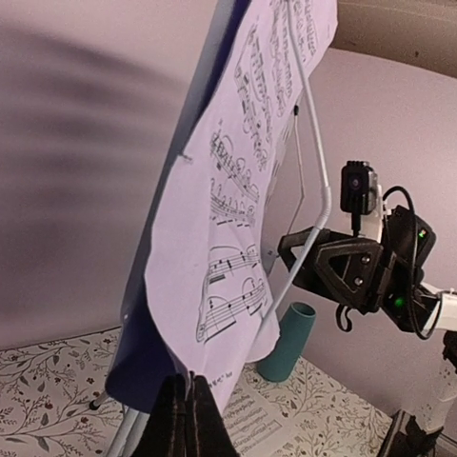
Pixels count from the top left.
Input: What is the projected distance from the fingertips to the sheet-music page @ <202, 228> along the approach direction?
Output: 0.028 metres.
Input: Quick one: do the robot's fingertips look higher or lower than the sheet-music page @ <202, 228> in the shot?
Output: Lower.
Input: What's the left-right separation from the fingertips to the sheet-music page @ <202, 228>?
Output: Right 0.005 metres.
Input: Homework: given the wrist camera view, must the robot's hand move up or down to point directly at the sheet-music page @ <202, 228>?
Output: Up.
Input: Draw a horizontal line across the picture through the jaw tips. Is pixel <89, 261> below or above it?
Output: Above.
